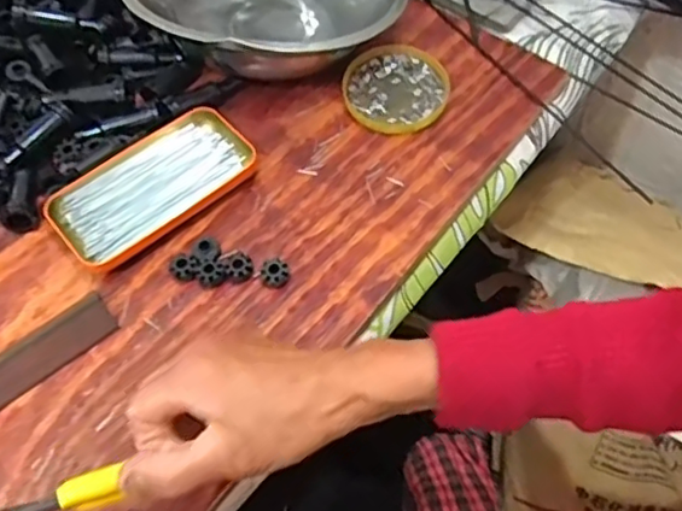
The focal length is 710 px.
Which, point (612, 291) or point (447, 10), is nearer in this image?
point (447, 10)

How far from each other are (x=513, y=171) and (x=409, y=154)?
89 millimetres

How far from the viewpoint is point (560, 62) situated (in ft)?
2.060

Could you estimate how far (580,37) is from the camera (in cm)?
61.8

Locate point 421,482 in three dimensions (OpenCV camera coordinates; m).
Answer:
(0.067, 0.189, 0.586)

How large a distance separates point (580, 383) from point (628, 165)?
682 millimetres

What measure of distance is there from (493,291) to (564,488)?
1.021ft

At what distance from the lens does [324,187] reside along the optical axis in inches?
21.17

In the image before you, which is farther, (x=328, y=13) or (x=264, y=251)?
(x=328, y=13)

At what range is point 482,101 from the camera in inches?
22.68

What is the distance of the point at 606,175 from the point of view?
904 mm

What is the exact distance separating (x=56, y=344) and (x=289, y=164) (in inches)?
8.29

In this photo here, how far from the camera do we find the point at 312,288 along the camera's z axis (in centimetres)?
49.0

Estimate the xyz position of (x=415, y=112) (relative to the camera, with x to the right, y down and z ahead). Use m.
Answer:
(0.060, -0.115, 0.566)

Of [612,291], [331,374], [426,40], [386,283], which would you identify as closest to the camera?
[331,374]

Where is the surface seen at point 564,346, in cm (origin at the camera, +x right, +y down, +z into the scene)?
(10.6, 4.3, 33.2)

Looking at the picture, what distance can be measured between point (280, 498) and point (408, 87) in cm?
37.3

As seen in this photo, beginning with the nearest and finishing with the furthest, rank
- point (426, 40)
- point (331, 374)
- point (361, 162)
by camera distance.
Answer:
point (331, 374), point (361, 162), point (426, 40)

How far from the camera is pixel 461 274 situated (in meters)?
1.087

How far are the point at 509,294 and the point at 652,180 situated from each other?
0.816 feet

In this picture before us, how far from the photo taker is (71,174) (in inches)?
21.19

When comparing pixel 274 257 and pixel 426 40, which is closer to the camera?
pixel 274 257

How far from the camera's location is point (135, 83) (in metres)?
0.581
